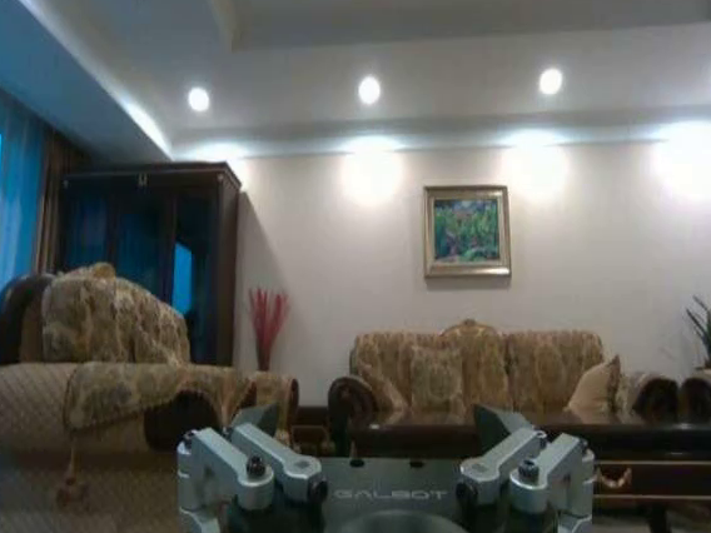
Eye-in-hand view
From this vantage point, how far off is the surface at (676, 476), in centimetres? 145.8 centimetres.
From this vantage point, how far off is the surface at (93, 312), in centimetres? 162.8 centimetres.
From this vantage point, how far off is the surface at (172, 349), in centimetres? 216.7 centimetres.
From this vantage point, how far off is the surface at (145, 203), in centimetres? 365.4 centimetres.
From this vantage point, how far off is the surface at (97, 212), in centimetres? 369.8 centimetres.
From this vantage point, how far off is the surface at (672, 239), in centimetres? 361.3 centimetres.
